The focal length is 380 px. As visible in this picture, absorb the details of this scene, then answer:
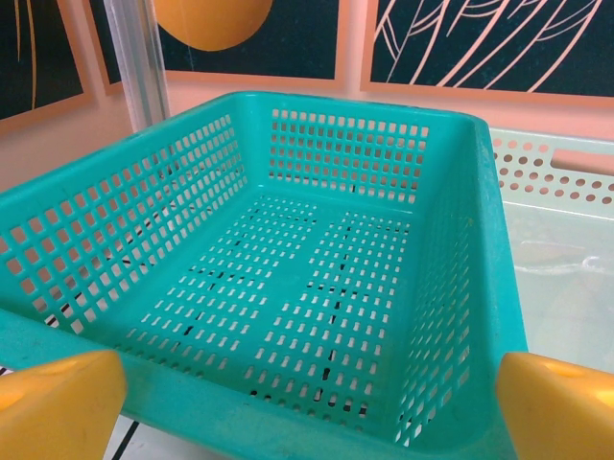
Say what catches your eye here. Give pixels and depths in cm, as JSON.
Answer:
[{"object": "teal basket", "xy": [460, 240], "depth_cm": 21.8}]

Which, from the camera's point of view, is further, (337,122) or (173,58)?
(173,58)

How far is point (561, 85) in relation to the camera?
0.408 metres

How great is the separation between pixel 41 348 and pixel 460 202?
24.4 centimetres

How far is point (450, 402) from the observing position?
143mm

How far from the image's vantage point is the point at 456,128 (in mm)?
353

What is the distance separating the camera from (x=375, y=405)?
21.6 centimetres

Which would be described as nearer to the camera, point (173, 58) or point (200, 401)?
point (200, 401)

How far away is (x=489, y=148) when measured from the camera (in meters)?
0.285

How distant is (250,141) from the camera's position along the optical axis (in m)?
0.418

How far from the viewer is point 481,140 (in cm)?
29.6

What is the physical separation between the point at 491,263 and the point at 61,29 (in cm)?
42.7

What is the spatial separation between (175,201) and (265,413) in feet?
0.830

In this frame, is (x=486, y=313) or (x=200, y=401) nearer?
(x=200, y=401)

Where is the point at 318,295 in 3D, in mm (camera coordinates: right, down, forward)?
(11, 49, 294)

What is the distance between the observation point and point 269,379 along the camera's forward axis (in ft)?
0.752

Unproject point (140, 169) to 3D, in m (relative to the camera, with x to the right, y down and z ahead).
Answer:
(-0.125, -0.048, 0.286)

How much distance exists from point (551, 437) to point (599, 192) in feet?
1.449
